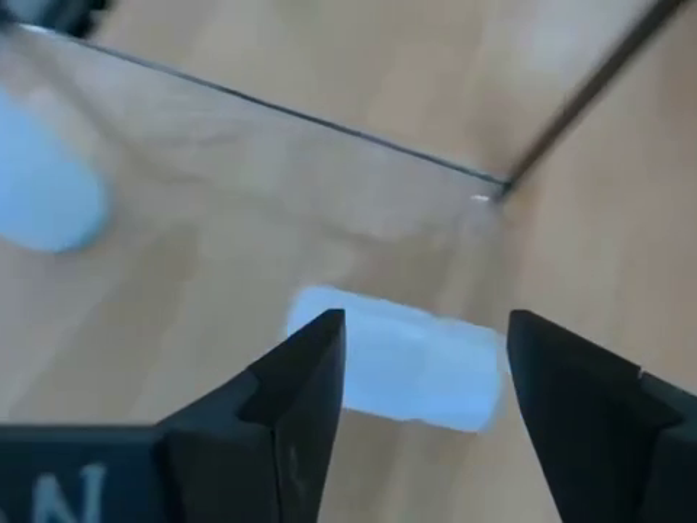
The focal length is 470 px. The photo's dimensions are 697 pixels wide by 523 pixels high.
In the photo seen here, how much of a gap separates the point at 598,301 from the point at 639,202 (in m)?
0.058

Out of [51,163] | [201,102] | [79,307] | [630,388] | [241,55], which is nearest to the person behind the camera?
[630,388]

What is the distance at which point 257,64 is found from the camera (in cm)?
24.0

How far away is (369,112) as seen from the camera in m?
0.234

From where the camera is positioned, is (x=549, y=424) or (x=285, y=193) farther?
(x=285, y=193)

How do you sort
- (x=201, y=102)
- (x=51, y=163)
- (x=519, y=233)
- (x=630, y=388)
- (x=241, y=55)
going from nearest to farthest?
(x=630, y=388), (x=51, y=163), (x=201, y=102), (x=519, y=233), (x=241, y=55)

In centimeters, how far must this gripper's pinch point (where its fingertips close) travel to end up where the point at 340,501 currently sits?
7.0

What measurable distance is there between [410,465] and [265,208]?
0.385ft

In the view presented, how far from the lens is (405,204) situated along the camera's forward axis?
0.174m

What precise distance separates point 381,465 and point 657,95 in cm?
23.9

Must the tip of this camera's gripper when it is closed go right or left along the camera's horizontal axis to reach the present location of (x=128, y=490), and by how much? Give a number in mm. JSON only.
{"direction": "left", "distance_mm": 34}

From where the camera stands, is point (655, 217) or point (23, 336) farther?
point (655, 217)

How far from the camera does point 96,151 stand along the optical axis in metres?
0.175

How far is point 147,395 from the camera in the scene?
15.3 centimetres

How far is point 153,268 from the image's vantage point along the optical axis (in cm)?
16.4

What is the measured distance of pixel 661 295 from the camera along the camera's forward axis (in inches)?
8.37

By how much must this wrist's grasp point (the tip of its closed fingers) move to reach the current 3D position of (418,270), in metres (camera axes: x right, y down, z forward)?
(0.008, -0.015, 0.059)

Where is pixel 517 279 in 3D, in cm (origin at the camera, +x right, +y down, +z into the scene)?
(7.8, 0.8, 21.3)

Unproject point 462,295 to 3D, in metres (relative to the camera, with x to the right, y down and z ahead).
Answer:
(0.041, 0.012, 0.165)

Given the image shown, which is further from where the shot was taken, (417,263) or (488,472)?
(488,472)

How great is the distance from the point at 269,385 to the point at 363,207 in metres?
0.109

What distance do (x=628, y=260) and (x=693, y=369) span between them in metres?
0.057

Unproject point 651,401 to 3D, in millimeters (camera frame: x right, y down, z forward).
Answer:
(43, 20, 64)

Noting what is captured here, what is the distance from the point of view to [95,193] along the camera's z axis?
161 mm

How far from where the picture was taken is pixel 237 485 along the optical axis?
0.175ft

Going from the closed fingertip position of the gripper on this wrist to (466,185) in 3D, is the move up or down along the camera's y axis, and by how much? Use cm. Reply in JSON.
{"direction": "up", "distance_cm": 4.7}

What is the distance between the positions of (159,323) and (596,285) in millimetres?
186
